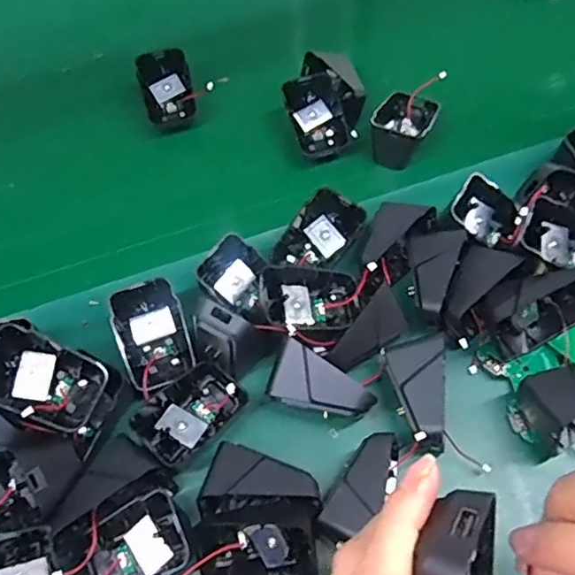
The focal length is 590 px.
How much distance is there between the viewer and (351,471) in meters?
0.34

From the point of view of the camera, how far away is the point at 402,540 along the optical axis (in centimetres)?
17.8

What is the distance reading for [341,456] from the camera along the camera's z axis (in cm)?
37.4

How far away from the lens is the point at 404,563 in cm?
17.6

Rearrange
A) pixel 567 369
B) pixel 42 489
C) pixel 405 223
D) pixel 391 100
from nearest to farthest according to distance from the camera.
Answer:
pixel 42 489 → pixel 567 369 → pixel 405 223 → pixel 391 100

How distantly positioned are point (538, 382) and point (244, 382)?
0.18 meters

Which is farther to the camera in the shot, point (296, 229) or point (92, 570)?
point (296, 229)

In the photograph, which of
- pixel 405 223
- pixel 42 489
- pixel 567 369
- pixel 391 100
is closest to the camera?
pixel 42 489

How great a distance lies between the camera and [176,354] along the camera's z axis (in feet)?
1.30

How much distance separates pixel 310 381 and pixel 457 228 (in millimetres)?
154

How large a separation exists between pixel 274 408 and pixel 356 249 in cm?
12.5

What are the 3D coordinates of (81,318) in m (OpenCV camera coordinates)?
(-0.151, 0.022, 0.424)

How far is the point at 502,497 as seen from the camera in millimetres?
360

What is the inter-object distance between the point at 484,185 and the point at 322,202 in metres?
0.12

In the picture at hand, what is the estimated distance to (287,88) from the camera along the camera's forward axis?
19.33 inches

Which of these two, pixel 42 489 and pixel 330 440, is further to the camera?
pixel 330 440

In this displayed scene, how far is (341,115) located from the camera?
49.6 centimetres

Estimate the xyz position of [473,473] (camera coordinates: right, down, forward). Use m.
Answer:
(0.116, 0.116, 0.370)

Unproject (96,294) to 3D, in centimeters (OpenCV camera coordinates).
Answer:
(-14.2, 0.5, 43.2)

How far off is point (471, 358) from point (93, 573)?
0.892ft

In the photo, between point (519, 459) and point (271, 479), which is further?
point (519, 459)

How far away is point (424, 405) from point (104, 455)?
19.4cm

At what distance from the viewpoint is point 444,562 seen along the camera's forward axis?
0.558 feet
